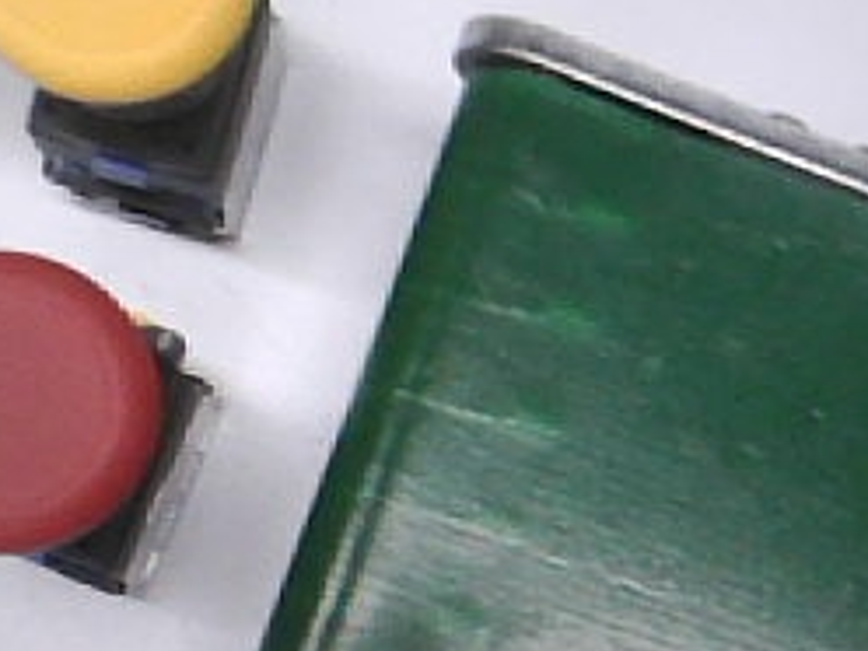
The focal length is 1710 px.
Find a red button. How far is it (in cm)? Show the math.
Position in the image: (1, 383)
Opposite edges: (1, 253), (1, 551)
Size in the image = 551 − 253 = 298 px
Actual size ≈ 3.7 cm
Depth = focal length × actual size ÷ size in the image = 1710 × 3.7 ÷ 298 = 21.2 cm
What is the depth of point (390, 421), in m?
0.229
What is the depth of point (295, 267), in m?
0.296
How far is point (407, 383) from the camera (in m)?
0.230
